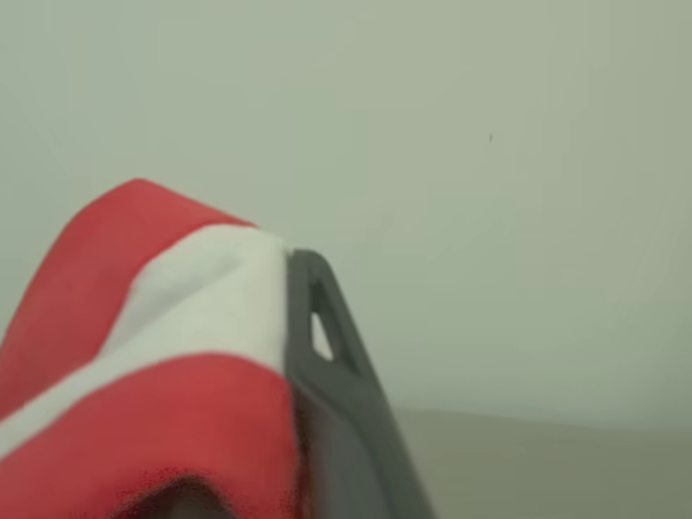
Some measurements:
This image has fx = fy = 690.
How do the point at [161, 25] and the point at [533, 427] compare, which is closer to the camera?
the point at [161, 25]
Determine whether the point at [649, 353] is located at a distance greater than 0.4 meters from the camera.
yes
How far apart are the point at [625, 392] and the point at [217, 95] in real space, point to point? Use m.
0.578 meters
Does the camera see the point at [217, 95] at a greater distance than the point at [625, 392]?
no
